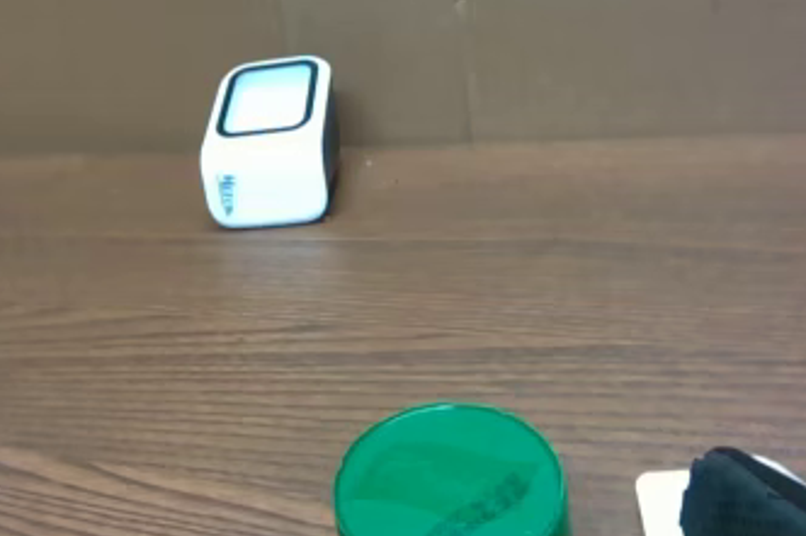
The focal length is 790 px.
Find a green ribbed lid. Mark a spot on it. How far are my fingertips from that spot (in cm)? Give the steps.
Where the fingertips would meet: pixel (311, 484), depth ~ 9.5 cm
Green ribbed lid: pixel (452, 493), depth ~ 21.8 cm
Ahead = object depth - fingertip depth = 21.8 - 9.5 = 12.3 cm
Right of the fingertips ~ 3.9 cm
Down from the fingertips ~ 4.8 cm
Straight-line distance = sqrt(ahead**2 + right**2 + down**2) = sqrt(12.3**2 + 3.9**2 + 4.8**2) = 13.8 cm
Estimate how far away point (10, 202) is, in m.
0.71
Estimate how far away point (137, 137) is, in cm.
78.2
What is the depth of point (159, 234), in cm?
59.4
